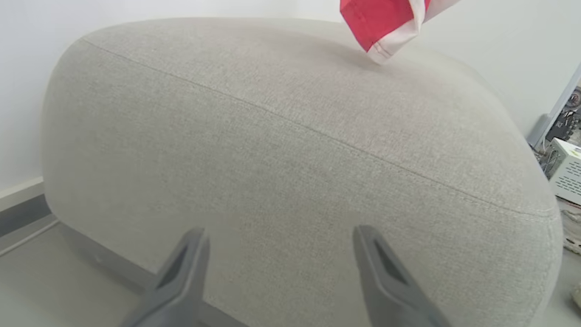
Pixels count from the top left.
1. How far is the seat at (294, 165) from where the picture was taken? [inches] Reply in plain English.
12.1 inches or so.
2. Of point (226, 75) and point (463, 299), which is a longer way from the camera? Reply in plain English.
Point (226, 75) sits farther back.
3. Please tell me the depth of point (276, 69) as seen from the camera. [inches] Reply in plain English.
14.5 inches from the camera.
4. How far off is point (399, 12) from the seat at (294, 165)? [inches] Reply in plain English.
Close to 7.4 inches.
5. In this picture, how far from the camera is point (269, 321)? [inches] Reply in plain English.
Estimated at 13.6 inches.
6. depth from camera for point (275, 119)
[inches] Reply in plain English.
Looks like 12.7 inches.
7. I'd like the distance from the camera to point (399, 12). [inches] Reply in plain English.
Roughly 14.5 inches.
